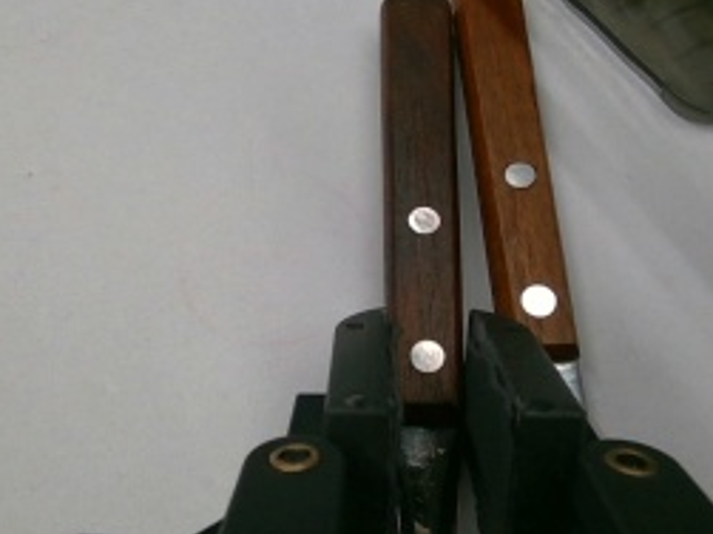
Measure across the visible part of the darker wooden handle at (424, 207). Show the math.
Physical span ≈ 1.1 cm
Opposite edges: (385, 209), (456, 207)
Span in the image = sqrt((456 - 385)^2 + (209 - 207)^2) = 71 px
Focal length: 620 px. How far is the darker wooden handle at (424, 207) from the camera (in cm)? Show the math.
Depth = focal length * physical span / span in the image = 620 * 1.1 / 71 = 9.6 cm
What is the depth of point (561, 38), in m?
0.144
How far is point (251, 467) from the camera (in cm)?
6.8
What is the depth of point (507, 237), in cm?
9.7
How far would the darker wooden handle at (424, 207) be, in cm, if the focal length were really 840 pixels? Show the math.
Depth = focal length * physical span / span in the image = 840 * 1.1 / 71 = 13.0 cm
